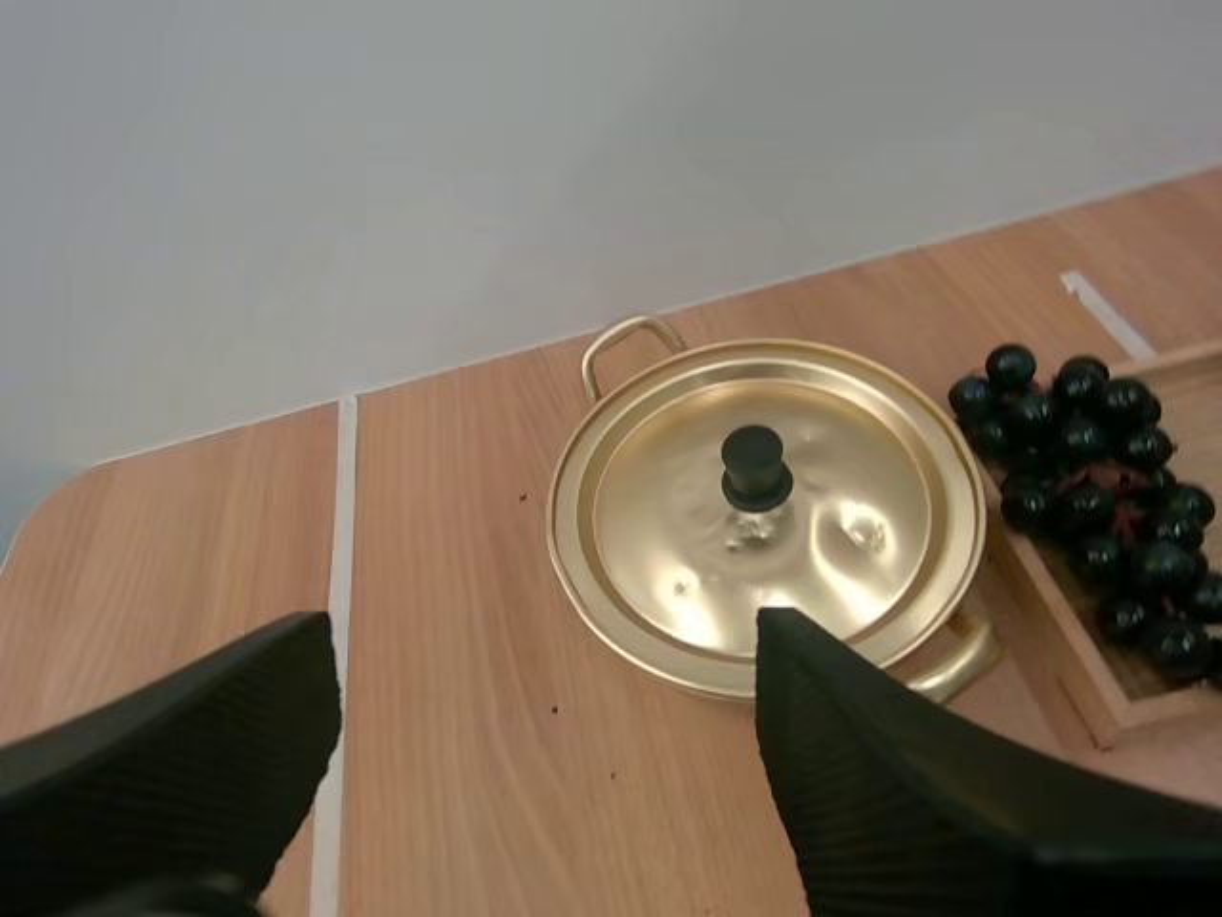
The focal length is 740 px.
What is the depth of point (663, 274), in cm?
45.6
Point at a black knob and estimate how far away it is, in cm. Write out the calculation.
Location: (757, 482)
Edges: (757, 426), (757, 511)
Size in the image = 511 - 426 = 85 px
Real size ~ 3.3 cm
Depth = focal length * real size / size in the image = 740 * 3.3 / 85 = 28.7 cm
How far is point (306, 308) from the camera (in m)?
0.426
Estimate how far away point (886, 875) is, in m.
0.072
